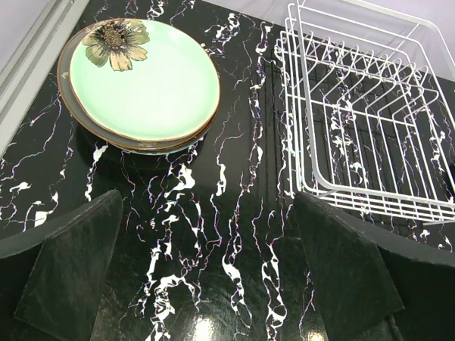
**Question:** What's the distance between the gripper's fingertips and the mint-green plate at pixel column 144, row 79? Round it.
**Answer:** 30 centimeters

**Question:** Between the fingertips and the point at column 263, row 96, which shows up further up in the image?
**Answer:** the point at column 263, row 96

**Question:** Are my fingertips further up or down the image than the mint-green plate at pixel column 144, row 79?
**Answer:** down

